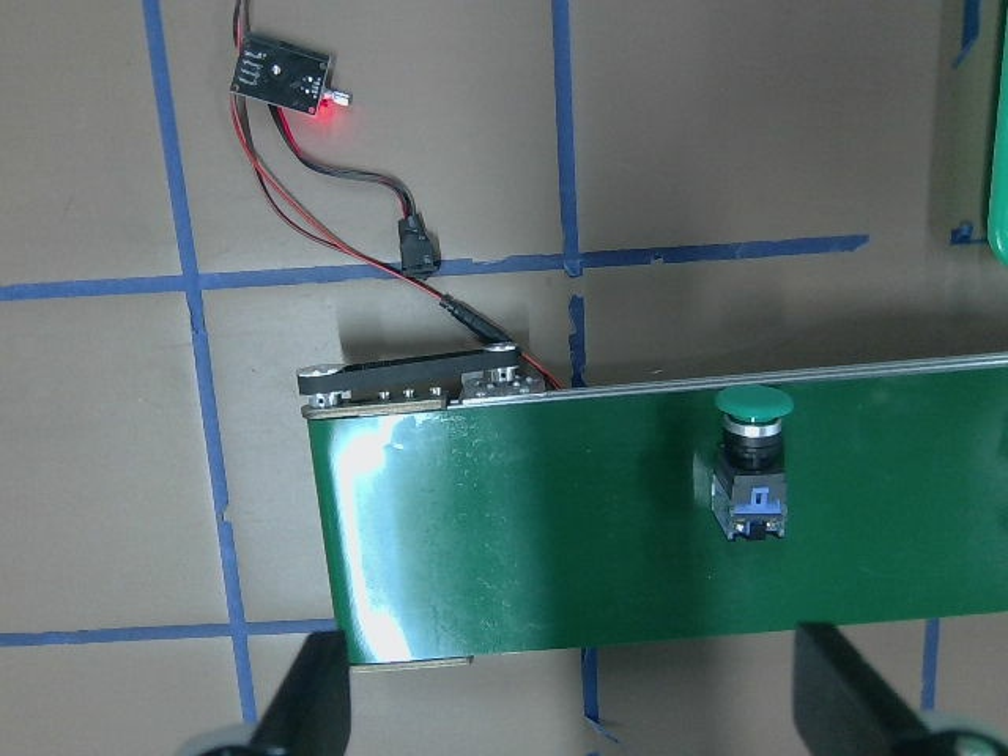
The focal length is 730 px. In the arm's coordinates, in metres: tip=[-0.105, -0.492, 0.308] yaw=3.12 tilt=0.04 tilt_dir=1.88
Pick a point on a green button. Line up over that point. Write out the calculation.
Green button: at (747, 402)
Where the gripper would land: (528, 417)
Offset right in the image ≈ 0.114 m
Offset up in the image ≈ 0.009 m
Image right, in the arm's axes = (cos(yaw), sin(yaw)) = (cos(3.12), sin(3.12)) = (-1.000, 0.022)
Image up, in the arm's axes = (-sin(yaw), cos(yaw)) = (-0.022, -1.000)
Move = offset right × image right + offset up × image up = 0.114 × (-1.000, 0.022) + 0.009 × (-0.022, -1.000) = (-0.114, -0.006) m
Target = tip + move = (-0.105, -0.492) + (-0.114, -0.006) = (-0.219, -0.498) m
Length of the move = √((-0.114)² + (-0.006)²) = 0.114 m
Lined up before moving (within 0.02 m)? 0.114 ≥ 0.02, so no
